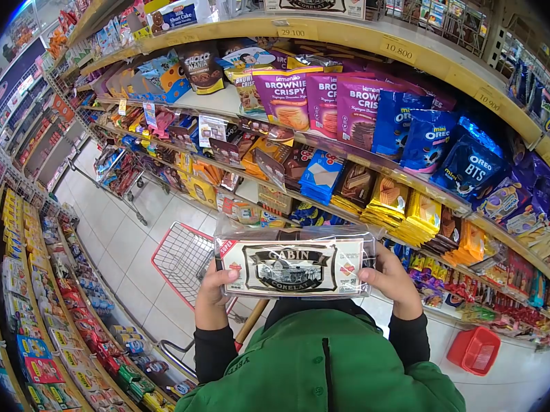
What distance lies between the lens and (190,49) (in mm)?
439

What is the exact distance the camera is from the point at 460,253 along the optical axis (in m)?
0.383

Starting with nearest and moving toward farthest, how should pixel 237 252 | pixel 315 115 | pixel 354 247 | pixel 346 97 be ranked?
pixel 354 247 → pixel 237 252 → pixel 346 97 → pixel 315 115

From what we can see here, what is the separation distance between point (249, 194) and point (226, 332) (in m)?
0.690

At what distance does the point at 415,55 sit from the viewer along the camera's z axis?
17.6 cm

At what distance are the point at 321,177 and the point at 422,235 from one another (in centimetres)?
30.5

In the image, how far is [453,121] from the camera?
257mm

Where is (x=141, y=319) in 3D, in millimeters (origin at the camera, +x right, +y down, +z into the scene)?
(-891, 752, 1045)

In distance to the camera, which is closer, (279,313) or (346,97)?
(346,97)

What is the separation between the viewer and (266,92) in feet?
1.191

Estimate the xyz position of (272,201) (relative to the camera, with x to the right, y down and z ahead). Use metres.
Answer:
(-0.011, -0.017, 0.833)

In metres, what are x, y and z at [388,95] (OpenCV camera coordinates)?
(0.192, -0.189, 0.285)

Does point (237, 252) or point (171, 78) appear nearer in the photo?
point (237, 252)

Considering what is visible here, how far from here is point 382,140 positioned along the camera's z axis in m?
0.350

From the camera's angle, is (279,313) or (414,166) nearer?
(414,166)

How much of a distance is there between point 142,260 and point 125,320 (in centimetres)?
47.1

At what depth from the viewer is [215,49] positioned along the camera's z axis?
0.443 metres

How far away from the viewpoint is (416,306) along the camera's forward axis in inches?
9.13

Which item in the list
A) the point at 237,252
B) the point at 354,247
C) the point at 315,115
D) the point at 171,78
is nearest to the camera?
the point at 354,247

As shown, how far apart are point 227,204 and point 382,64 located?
0.987 m

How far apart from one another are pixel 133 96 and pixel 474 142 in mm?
1054

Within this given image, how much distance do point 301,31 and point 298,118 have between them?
0.632ft

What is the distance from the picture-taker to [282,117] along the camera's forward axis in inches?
16.42
